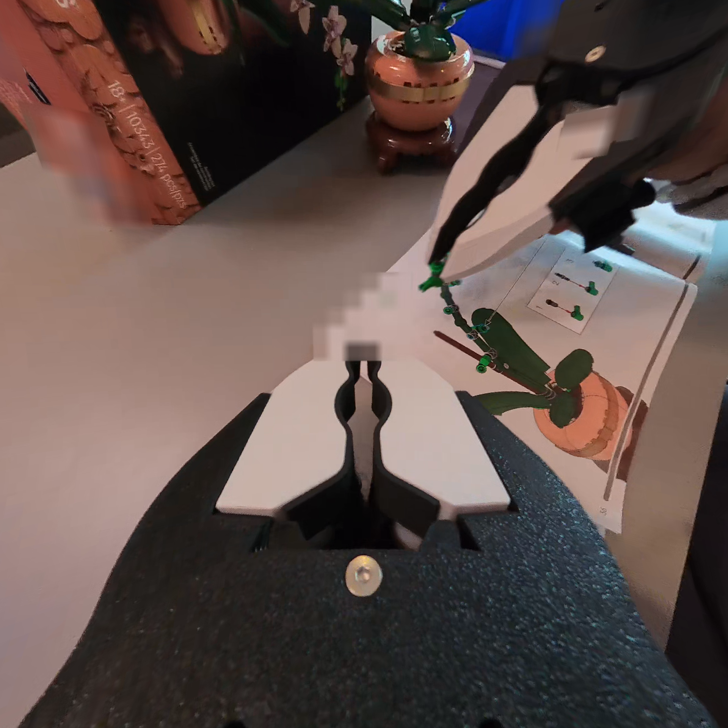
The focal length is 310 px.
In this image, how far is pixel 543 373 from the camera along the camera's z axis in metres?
0.18

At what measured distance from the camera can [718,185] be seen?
167 millimetres

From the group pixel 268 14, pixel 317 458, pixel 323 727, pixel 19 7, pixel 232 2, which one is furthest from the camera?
pixel 268 14

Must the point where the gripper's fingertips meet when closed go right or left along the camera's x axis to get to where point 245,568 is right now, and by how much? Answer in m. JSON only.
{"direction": "left", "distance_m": 0.020}

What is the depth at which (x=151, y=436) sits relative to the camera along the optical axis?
16.8 cm

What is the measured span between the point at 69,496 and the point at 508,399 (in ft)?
0.78

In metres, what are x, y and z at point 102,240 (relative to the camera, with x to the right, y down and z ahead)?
(-0.202, -0.095, 0.236)

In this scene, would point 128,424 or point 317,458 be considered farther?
point 128,424

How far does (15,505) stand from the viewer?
15.2cm

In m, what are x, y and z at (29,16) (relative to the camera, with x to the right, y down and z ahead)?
(-0.157, -0.163, 0.143)

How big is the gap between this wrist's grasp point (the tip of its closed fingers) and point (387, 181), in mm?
199

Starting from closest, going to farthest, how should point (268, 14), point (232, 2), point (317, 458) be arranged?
point (317, 458) → point (232, 2) → point (268, 14)

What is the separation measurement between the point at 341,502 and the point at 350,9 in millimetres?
390

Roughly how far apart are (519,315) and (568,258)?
0.223 feet

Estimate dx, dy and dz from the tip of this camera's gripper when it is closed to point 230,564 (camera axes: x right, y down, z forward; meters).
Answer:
(-0.023, 0.043, -0.093)

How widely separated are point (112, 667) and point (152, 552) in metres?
0.02

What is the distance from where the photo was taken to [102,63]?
6.54 inches

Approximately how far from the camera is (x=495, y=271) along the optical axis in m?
0.22

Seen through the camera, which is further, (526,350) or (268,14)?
(268,14)

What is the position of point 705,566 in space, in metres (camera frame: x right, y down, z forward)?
(0.263, 0.156, 0.235)

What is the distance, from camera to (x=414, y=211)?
25.2 cm

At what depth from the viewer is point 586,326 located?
0.656 feet

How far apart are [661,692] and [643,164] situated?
16.3cm

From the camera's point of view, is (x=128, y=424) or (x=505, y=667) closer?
(x=505, y=667)

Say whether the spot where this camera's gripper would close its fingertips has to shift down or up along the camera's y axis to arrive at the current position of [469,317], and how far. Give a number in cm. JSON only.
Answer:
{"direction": "up", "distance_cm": 2.2}

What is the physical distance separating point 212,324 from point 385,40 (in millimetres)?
245

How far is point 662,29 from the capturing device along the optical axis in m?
0.12
